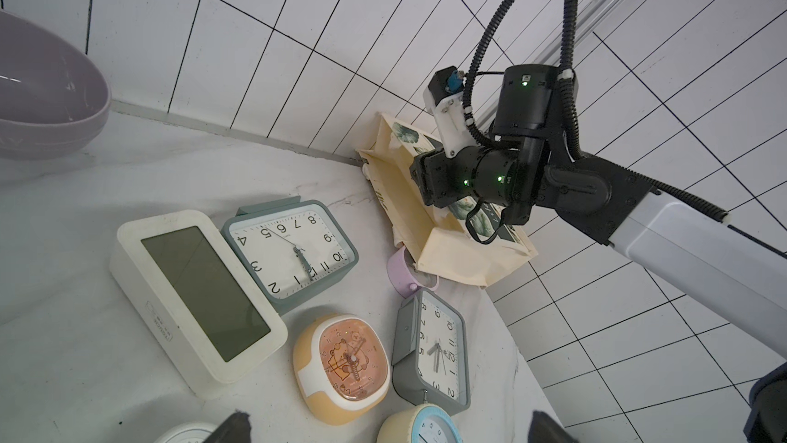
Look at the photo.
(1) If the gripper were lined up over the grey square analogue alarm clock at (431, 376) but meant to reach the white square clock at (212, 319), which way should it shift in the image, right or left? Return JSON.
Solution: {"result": "left"}
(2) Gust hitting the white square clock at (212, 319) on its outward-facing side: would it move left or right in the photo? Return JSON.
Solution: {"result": "right"}
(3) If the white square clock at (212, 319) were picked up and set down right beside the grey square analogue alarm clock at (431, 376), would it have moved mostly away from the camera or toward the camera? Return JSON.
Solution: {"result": "away from the camera"}
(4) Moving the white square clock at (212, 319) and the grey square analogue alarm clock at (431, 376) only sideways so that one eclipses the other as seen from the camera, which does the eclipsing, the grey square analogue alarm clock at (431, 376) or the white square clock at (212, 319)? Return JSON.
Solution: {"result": "the white square clock"}
